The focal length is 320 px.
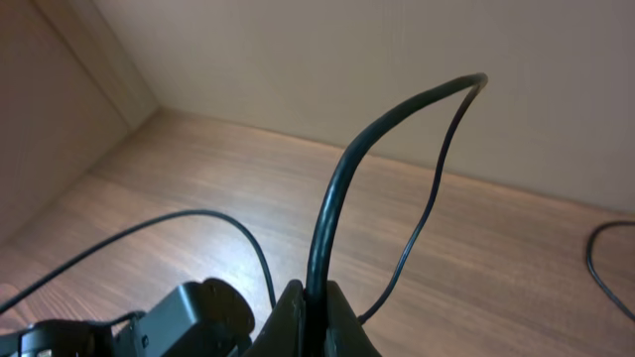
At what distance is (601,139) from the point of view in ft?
1.43

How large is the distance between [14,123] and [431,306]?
88.4 cm

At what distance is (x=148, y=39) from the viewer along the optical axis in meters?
0.75

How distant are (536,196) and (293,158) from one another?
0.47m

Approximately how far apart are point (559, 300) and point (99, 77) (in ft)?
3.38

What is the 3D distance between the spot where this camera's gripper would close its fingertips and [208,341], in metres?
0.17

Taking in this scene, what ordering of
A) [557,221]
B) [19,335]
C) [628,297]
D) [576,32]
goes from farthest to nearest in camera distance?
[557,221], [628,297], [576,32], [19,335]

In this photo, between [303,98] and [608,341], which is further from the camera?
[303,98]

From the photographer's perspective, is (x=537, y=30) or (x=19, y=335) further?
(x=537, y=30)

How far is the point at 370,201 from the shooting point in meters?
0.60

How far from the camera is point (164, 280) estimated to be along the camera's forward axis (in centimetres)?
57.8

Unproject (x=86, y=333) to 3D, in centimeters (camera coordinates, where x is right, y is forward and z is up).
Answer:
(-15.8, 22.1, -10.8)

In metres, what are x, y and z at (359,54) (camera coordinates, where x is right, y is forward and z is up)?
(0.073, 0.517, 0.199)

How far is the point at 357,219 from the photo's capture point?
58.4cm

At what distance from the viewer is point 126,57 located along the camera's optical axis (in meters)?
0.84

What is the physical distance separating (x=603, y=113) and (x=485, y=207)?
210 millimetres

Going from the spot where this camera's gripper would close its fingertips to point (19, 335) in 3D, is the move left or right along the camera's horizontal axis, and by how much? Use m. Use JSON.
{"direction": "left", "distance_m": 0.184}

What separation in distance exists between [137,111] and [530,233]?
977 mm

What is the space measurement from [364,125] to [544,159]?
0.30m

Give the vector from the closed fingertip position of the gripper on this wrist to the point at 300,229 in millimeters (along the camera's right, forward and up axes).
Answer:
(-26, 500, -61)

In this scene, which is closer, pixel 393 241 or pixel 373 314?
pixel 373 314

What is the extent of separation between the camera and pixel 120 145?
877 mm

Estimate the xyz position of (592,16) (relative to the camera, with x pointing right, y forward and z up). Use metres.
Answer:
(0.299, 0.343, 0.174)

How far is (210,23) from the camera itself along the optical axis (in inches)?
24.38

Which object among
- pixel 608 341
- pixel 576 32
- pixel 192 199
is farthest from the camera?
pixel 192 199

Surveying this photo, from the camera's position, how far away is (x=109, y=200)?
0.74 meters

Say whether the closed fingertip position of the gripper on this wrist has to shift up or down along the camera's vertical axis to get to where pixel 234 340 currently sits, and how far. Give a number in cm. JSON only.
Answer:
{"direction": "down", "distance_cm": 8.6}
